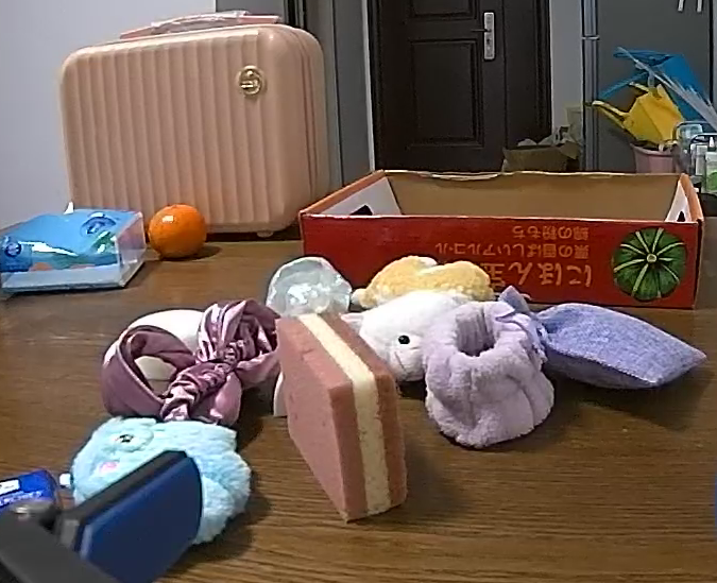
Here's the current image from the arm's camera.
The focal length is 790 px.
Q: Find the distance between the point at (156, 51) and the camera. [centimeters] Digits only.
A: 85.6
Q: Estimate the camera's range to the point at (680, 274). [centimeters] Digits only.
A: 57.9
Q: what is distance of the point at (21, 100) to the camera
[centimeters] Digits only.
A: 337.2
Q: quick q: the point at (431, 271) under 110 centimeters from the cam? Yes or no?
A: yes
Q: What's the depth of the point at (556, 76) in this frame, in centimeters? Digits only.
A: 493.9
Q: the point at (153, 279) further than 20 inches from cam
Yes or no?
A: yes
